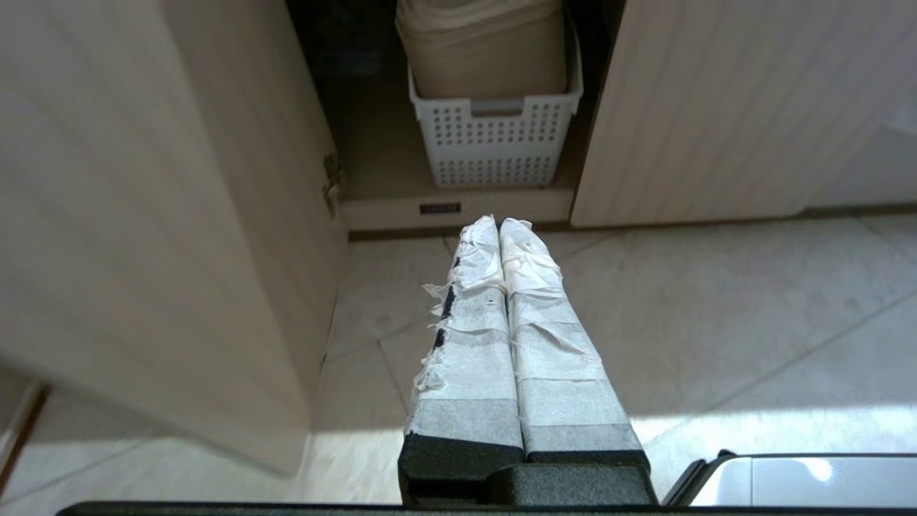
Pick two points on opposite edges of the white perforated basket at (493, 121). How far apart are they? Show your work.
True span: about 24.3 cm
Endpoints: (424, 139), (580, 99)
Apparent span = sqrt((580 - 424)^2 + (139 - 99)^2) = 161 px
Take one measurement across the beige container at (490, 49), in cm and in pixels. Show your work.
True span: about 23.4 cm
Endpoints: (405, 49), (564, 49)
Apparent span = 564 - 405 = 159 px
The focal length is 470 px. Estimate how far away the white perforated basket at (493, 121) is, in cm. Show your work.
Depth = focal length * true span / apparent span = 470 * 24.3 / 161 = 70.9 cm
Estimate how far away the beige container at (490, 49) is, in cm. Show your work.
Depth = focal length * true span / apparent span = 470 * 23.4 / 159 = 69.2 cm
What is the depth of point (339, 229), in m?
0.775
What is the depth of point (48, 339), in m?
0.275
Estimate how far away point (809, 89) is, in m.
0.588
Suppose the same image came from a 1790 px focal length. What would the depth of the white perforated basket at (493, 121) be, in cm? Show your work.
Depth = focal length * true span / apparent span = 1790 * 24.3 / 161 = 270.2 cm
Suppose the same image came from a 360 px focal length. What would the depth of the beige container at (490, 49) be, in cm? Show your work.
Depth = focal length * true span / apparent span = 360 * 23.4 / 159 = 53.0 cm
